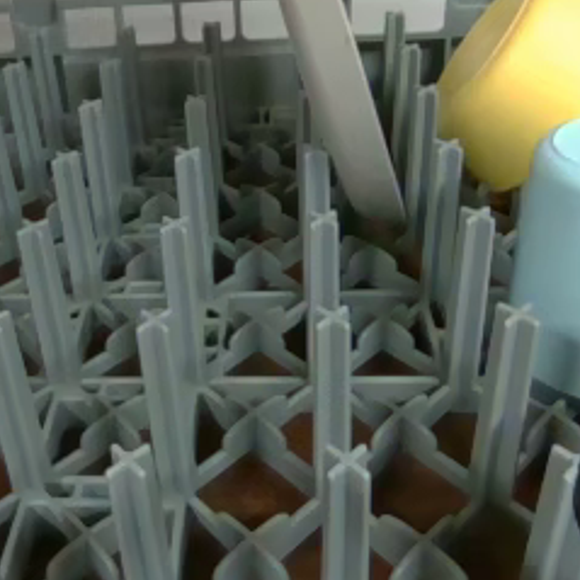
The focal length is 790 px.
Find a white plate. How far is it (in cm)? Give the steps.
Location: (348, 124)
Edge pixels: (295, 45), (351, 29)
Apparent span = sqrt((351 - 295)^2 + (45 - 29)^2) = 58 px
True span: about 2.2 cm
Depth = focal length * true span / apparent span = 790 * 2.2 / 58 = 30.0 cm
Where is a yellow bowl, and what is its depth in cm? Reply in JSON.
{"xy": [535, 66], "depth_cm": 35.2}
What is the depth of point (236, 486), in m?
0.29
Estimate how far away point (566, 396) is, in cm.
29.9
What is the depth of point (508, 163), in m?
0.38
